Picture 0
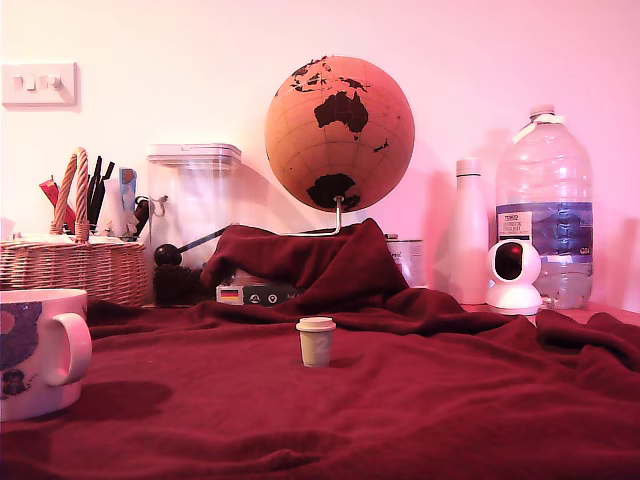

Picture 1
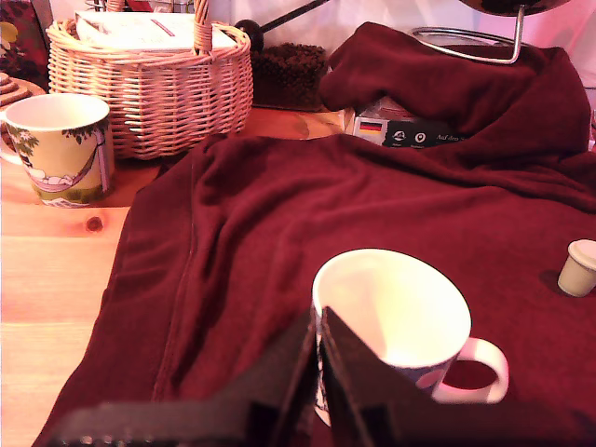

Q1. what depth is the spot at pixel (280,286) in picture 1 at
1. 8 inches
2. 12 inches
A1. 2.

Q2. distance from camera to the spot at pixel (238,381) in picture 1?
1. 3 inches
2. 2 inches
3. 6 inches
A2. 1.

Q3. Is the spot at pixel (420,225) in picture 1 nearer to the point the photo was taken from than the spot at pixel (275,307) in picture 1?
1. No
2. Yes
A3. 1.

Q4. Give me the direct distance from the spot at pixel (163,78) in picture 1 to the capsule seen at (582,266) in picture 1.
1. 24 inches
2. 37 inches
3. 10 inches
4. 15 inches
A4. 4.

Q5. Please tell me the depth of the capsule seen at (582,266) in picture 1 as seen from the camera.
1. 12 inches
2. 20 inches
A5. 1.

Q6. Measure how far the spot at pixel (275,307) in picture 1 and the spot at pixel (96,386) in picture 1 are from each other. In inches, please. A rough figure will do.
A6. 4 inches.

